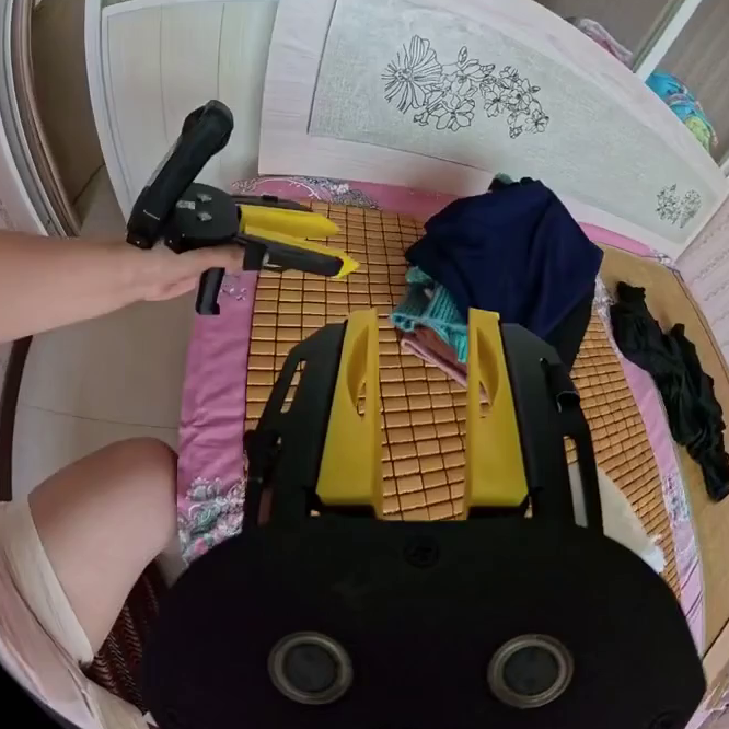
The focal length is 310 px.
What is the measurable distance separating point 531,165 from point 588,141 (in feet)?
0.615

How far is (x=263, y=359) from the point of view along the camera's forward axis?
437 mm

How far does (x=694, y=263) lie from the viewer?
2.679ft

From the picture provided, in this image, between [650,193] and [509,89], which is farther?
[650,193]

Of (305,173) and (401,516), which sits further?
(305,173)

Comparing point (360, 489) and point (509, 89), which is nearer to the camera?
point (360, 489)

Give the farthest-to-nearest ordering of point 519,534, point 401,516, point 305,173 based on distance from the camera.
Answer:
point 305,173
point 401,516
point 519,534

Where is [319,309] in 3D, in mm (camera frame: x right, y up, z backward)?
(-72, 84, -477)

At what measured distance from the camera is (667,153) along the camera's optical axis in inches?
19.37

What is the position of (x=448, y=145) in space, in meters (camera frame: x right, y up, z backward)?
(0.179, 0.500, -0.569)

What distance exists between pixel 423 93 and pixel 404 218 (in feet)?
0.923

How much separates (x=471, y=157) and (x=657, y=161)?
67.8 cm

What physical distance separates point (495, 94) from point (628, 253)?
75.1 centimetres

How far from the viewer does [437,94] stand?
46.8 centimetres

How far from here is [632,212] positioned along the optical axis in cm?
70.7

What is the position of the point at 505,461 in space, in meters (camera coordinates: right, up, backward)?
(0.032, -0.024, -0.066)

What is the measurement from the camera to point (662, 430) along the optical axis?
19.13 inches

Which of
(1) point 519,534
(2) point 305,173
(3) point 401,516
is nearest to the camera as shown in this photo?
(1) point 519,534

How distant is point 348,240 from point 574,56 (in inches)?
26.71

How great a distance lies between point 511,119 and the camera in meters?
0.503

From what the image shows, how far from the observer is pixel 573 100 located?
1.419ft

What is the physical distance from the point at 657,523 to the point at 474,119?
964mm

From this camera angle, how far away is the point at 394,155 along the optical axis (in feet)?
1.955
